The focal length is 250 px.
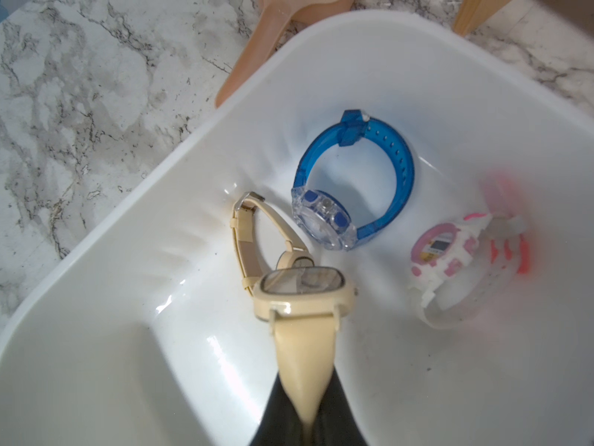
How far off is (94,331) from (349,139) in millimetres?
173

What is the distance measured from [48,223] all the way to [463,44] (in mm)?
279

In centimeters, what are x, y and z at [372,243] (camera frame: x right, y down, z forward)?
(4.5, 1.1, 14.7)

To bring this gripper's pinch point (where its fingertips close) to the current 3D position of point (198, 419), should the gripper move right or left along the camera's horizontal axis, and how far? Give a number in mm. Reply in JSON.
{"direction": "left", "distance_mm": 57}

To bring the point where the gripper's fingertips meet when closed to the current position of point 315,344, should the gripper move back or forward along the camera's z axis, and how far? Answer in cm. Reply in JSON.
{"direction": "back", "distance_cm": 3.2}

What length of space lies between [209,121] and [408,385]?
157 mm

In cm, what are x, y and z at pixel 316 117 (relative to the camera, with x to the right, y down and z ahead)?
(1.2, -5.9, 14.9)

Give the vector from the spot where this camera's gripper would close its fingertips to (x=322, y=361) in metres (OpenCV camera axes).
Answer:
(0.005, -0.017, -0.032)

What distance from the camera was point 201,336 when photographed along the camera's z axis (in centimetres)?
15.1

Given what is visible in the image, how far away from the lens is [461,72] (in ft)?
0.341

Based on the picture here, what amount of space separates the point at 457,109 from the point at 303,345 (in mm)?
119

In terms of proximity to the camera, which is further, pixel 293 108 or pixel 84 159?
pixel 84 159

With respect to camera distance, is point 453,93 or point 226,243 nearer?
point 453,93

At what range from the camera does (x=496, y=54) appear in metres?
0.170

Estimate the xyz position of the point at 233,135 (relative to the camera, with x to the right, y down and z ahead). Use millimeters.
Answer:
(-31, -40, 121)

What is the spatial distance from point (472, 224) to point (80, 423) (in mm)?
207

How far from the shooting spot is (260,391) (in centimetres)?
14.0

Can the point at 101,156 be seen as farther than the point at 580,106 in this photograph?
Yes

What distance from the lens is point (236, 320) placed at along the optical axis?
15.0 centimetres

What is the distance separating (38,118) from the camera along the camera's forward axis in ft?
0.706

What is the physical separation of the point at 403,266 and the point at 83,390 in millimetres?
176

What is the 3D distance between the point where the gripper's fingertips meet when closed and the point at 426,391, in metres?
0.082

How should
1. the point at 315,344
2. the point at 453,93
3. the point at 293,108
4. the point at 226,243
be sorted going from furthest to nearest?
the point at 226,243 > the point at 293,108 > the point at 453,93 > the point at 315,344

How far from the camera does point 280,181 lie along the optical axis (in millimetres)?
166

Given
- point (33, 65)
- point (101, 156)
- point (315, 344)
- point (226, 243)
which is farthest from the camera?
point (33, 65)

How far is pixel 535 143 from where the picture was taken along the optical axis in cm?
10.2

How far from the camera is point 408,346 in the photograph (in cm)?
13.5
